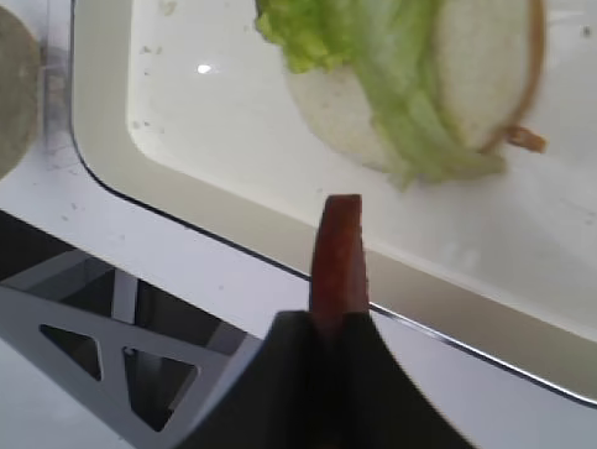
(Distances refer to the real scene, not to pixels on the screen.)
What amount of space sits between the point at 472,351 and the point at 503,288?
2.9 centimetres

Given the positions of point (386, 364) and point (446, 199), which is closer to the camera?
point (386, 364)

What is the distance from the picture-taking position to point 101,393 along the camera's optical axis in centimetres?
43.2

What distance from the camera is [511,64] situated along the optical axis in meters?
0.18

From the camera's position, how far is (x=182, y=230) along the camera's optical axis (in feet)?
0.97

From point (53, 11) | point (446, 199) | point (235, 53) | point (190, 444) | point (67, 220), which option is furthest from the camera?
point (67, 220)

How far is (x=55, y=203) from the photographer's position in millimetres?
328

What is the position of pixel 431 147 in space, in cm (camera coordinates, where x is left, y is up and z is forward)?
(-4.3, 2.5, 19.2)

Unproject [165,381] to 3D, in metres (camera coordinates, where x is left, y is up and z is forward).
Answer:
(0.106, -0.125, 0.498)

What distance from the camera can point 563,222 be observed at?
0.21m

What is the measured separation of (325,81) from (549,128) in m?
0.08

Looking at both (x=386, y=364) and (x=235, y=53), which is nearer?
(x=386, y=364)

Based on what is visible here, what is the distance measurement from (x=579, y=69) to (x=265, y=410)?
16.0 cm

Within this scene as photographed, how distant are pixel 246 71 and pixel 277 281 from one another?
0.312 ft

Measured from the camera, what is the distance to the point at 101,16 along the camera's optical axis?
252 millimetres

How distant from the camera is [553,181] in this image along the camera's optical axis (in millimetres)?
204

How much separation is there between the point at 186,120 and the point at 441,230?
0.12 m

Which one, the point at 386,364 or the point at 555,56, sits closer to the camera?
the point at 386,364

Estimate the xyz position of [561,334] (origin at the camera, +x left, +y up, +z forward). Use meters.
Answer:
(-0.096, -0.040, 0.219)

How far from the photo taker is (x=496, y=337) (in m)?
0.22

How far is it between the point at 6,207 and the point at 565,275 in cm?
29.1

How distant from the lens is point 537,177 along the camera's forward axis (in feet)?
0.68

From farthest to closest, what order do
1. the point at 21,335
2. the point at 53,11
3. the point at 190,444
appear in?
the point at 21,335 → the point at 53,11 → the point at 190,444
